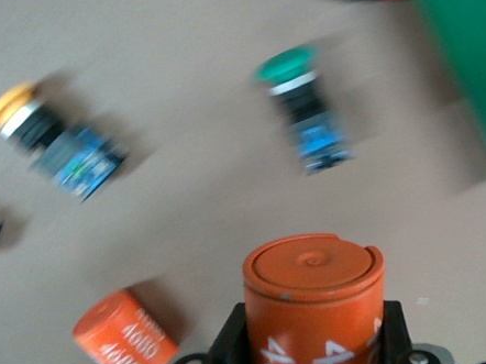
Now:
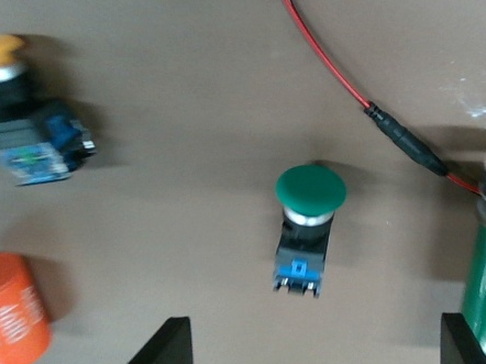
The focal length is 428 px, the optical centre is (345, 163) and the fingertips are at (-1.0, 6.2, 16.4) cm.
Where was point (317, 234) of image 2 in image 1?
[313, 95]
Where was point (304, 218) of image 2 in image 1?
[288, 84]
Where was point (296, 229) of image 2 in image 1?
[293, 100]
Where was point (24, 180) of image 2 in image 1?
[85, 193]
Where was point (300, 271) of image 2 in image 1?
[320, 137]
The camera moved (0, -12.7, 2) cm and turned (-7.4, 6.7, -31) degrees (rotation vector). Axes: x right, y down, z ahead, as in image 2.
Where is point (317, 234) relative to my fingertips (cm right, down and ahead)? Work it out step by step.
Same point in image 1: (313, 95)
Lens distortion: small
Corrected for the turn = (313, 95) rotated by (7.4, -6.7, 31) degrees = (319, 18)
Shift in y = 18 − 234 = -216 px
Pixels from centre = 18 − 163 = -145 px
Depth = (focal length × move down − pixels from centre × move ahead) ÷ shift = (428 × (-12.7) − (-145) × 2) ÷ (-216) = (-5435.6 − (-290)) ÷ (-216) = -5145.6 ÷ (-216) = 23.8 cm
Right of the camera = (x − centre x) × depth ÷ focal length = (317 − 345) × 23.8 ÷ 428 = -1.6 cm
Down from the camera = (y − centre y) × depth ÷ focal length = (234 − 163) × 23.8 ÷ 428 = 3.9 cm
Offset = (right, down, depth) − fingertips = (-1.6, 3.9, 23.8) − (-1.0, 6.2, 16.4) = (-0.6, -2.3, 7.4) cm
Between the fingers? no
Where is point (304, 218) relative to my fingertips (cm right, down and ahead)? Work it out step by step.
Same point in image 1: (288, 84)
Lens distortion: small
Corrected for the turn = (288, 84) rotated by (7.4, -6.7, 31) degrees = (303, -7)
Shift in y = -7 − 218 = -225 px
Pixels from centre = -7 − 163 = -170 px
Depth = (focal length × move down − pixels from centre × move ahead) ÷ shift = (428 × (-12.7) − (-170) × 2) ÷ (-225) = (-5435.6 − (-340)) ÷ (-225) = -5095.6 ÷ (-225) = 22.6 cm
Right of the camera = (x − centre x) × depth ÷ focal length = (304 − 345) × 22.6 ÷ 428 = -2.2 cm
Down from the camera = (y − centre y) × depth ÷ focal length = (218 − 163) × 22.6 ÷ 428 = 2.9 cm
Offset = (right, down, depth) − fingertips = (-2.2, 2.9, 22.6) − (-1.0, 6.2, 16.4) = (-1.2, -3.3, 6.2) cm
Between the fingers? no
